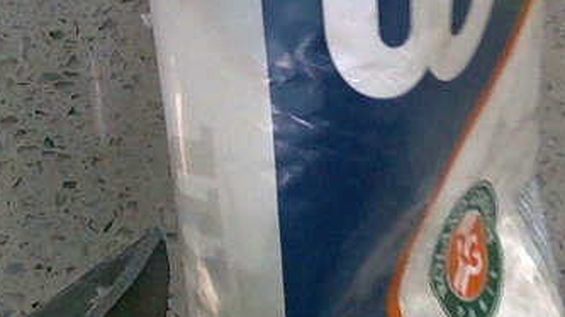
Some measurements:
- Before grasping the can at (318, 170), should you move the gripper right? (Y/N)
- N
